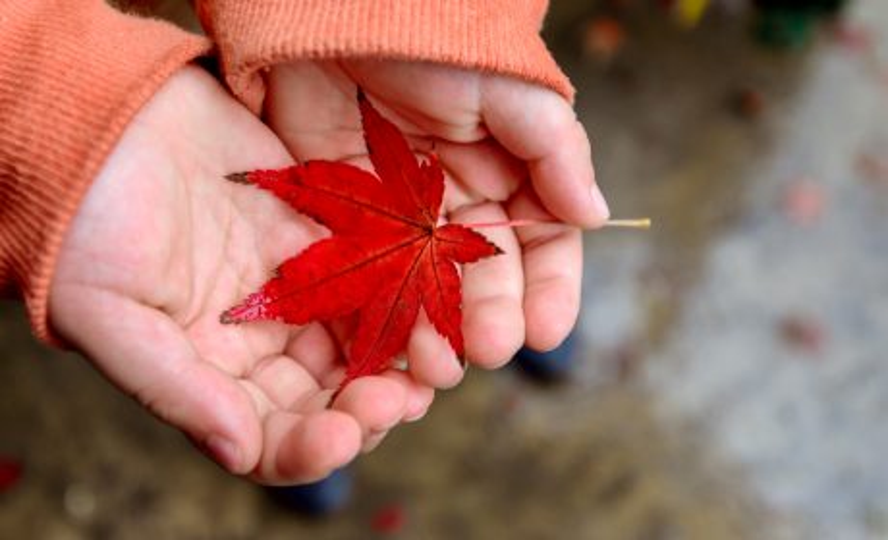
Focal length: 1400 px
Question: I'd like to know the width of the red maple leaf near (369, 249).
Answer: 0.072 m or so.

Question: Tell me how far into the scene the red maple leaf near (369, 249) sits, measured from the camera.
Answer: It's 0.364 m away.

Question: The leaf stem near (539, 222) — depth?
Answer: Somewhere near 0.389 m.

